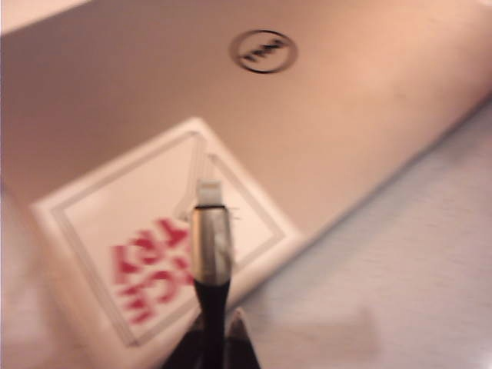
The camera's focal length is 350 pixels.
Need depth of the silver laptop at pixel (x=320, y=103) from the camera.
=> 205 mm
